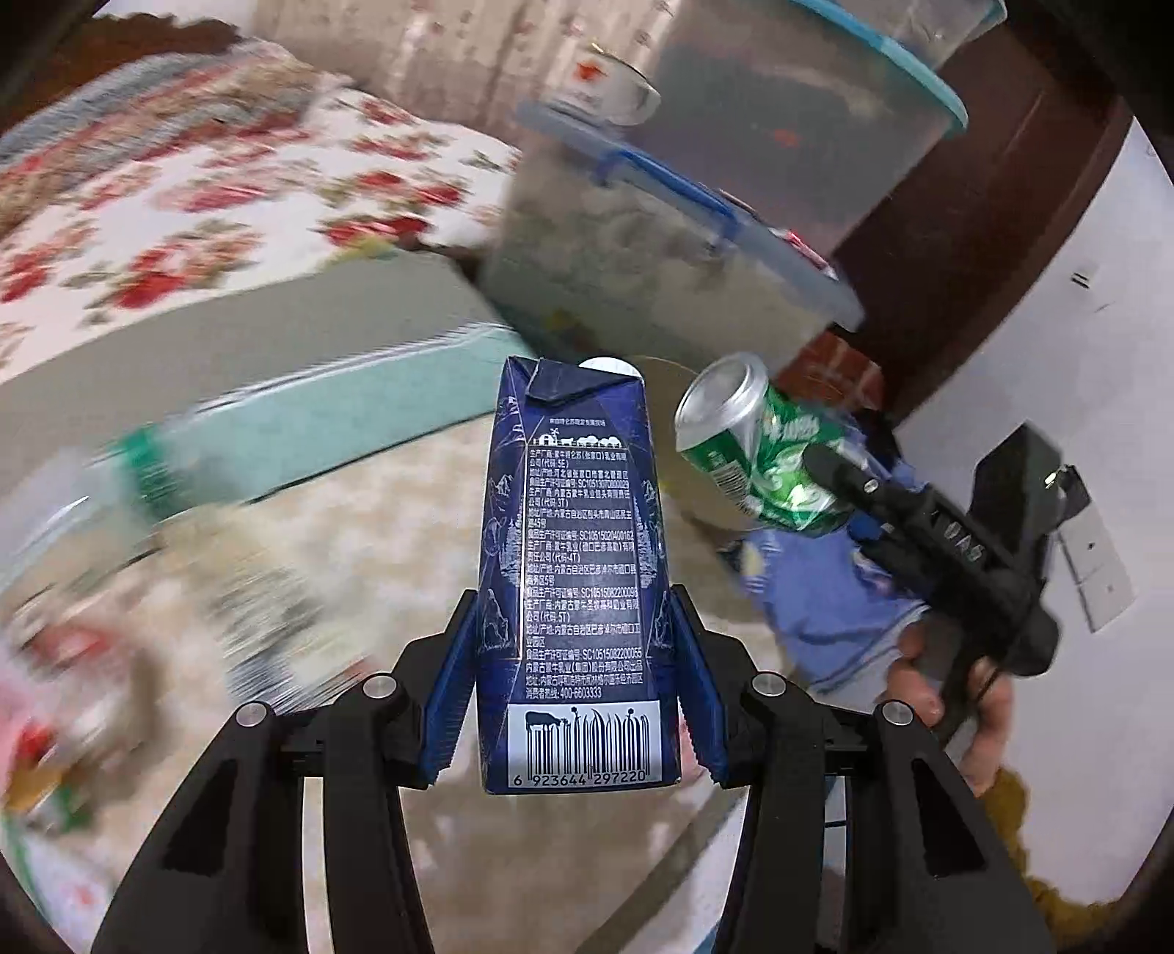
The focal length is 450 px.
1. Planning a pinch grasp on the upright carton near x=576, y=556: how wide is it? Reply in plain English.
Just about 4.8 centimetres.
